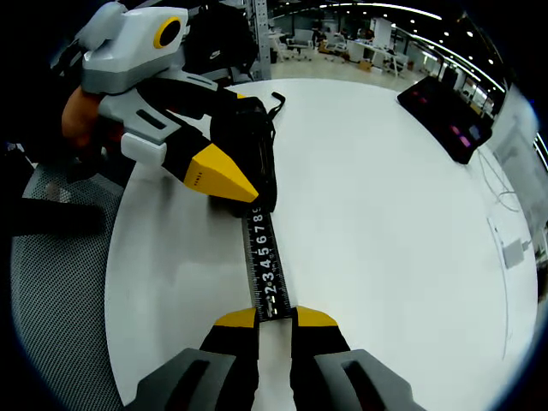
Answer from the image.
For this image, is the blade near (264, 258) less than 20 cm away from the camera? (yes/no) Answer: yes
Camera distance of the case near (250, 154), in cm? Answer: Around 12.9 cm.
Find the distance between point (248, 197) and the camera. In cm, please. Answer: Roughly 12.9 cm from the viewpoint.
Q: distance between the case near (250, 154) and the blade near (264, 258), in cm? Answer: It comes to 7.6 cm.
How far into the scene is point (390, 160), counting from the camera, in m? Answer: 0.194 m, roughly.
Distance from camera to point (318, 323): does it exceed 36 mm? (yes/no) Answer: yes
